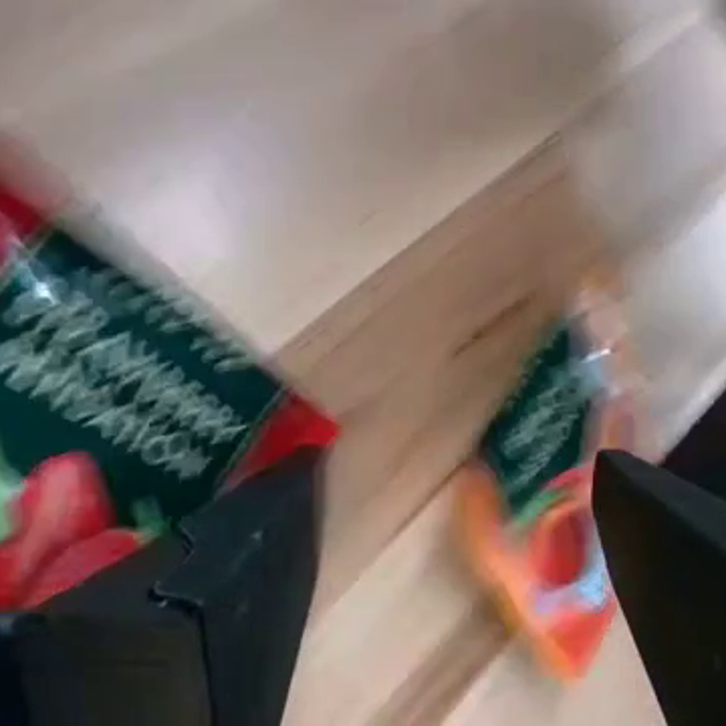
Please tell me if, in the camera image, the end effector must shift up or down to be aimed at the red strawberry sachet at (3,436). Up
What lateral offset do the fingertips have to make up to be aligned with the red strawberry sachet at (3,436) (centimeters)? 6.0 centimetres to the left
